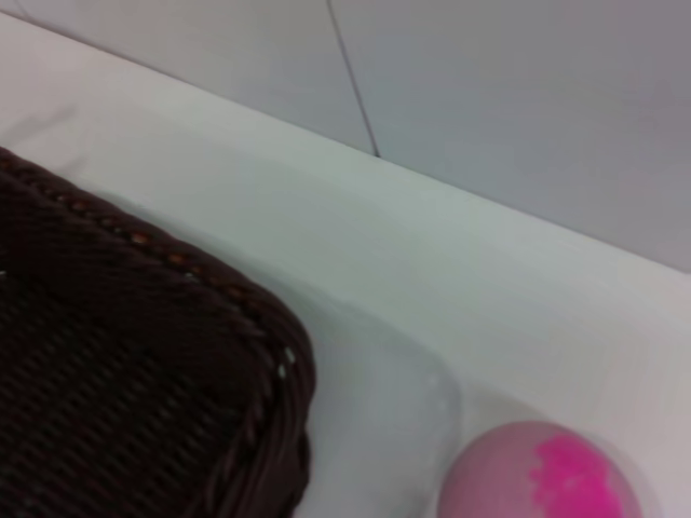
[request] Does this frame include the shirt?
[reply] no
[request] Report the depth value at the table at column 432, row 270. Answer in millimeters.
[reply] 356 mm
